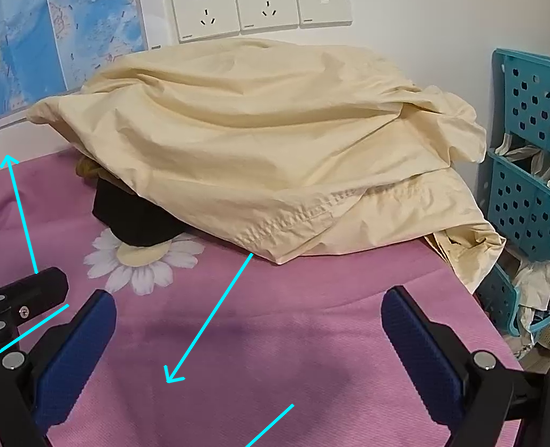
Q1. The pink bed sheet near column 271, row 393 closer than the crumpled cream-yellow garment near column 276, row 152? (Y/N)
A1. Y

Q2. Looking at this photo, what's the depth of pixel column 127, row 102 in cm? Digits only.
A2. 18.9

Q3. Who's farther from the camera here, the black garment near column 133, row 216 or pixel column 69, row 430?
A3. black garment near column 133, row 216

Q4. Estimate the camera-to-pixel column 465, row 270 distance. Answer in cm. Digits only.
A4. 19.4

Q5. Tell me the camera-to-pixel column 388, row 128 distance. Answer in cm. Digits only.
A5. 21.0

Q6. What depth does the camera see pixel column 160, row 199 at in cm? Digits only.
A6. 19.3

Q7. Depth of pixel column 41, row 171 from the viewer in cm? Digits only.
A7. 28.4

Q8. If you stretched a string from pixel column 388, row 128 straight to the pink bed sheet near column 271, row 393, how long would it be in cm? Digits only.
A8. 17.6

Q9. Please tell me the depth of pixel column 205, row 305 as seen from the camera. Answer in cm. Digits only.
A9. 17.6

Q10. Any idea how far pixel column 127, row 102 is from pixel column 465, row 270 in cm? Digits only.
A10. 24.8

